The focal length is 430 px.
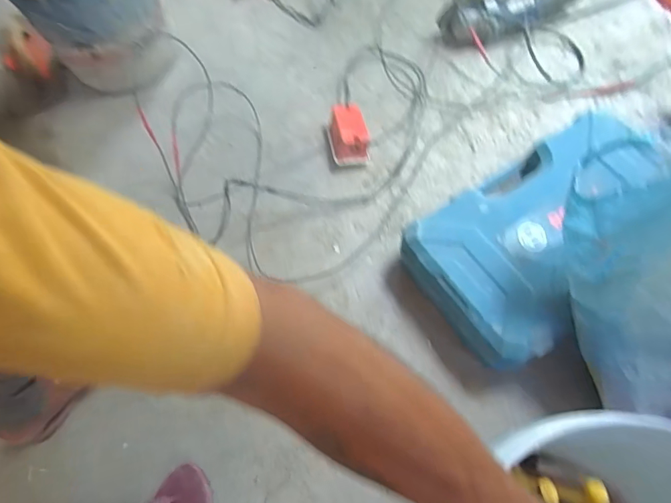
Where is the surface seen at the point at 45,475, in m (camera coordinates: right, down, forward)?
(-0.470, 0.365, 0.659)

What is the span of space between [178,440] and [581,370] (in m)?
0.621

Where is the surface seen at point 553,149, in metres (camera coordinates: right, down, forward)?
(0.351, -0.163, 0.723)

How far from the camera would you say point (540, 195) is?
2.266 feet

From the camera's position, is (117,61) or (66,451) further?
(117,61)

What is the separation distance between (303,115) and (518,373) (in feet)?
2.161

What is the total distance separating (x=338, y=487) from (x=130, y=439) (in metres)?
0.348

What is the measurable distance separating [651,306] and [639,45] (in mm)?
664

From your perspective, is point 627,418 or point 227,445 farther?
point 227,445

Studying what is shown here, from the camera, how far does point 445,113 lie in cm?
89.8

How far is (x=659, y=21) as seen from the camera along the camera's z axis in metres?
0.921

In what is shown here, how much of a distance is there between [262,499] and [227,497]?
0.185 ft

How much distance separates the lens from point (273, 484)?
625mm

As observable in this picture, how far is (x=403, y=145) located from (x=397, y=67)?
19.8 centimetres

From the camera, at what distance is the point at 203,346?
167mm

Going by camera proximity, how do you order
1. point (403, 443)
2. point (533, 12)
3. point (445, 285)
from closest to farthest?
point (403, 443) → point (445, 285) → point (533, 12)

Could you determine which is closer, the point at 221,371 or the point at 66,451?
the point at 221,371

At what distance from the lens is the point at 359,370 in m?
0.200

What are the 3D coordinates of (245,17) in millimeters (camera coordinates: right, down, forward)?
(-227, -582, 1110)

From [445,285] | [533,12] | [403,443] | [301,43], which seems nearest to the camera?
[403,443]

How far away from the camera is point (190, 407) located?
685mm

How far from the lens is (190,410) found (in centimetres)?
68.4

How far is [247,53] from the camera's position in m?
1.081
